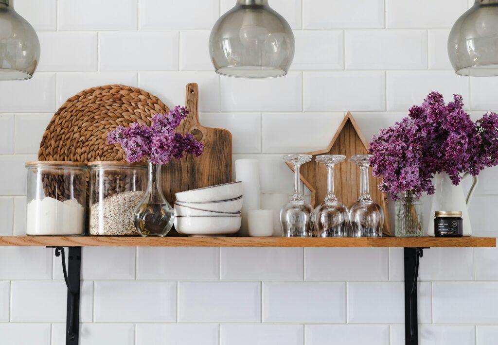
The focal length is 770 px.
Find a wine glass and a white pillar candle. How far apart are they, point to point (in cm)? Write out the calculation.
Wine glass: at (365, 205), depth ~ 169.2 cm
White pillar candle: at (249, 188), depth ~ 176.9 cm
Difference in the image plane ~ 25.8 cm
Depth difference = 176.9 - 169.2 = 7.7 cm
Straight-line distance = sqrt(difference in the image plane**2 + depth difference**2) = sqrt(25.8**2 + 7.7**2) = 26.9 cm
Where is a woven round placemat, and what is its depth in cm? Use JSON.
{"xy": [94, 126], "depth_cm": 183.3}
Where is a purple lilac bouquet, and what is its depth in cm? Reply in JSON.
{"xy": [156, 139], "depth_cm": 164.3}
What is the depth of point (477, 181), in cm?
176.9
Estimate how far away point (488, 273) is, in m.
1.82
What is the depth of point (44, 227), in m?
1.66
